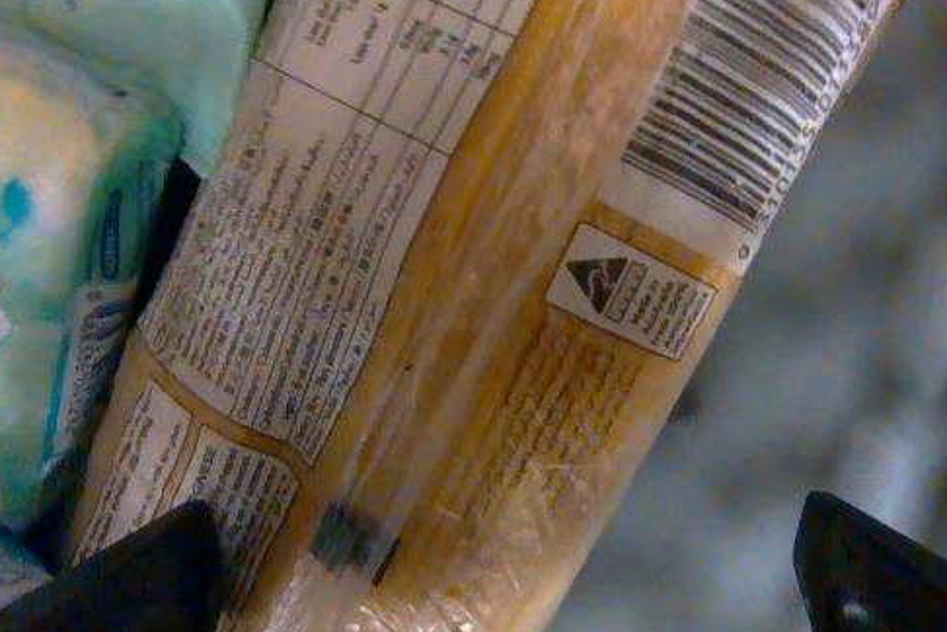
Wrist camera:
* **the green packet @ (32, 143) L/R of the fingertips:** left
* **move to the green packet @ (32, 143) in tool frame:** 2.6 inches to the left; 2.1 inches up; 0.7 inches forward
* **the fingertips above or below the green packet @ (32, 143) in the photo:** below
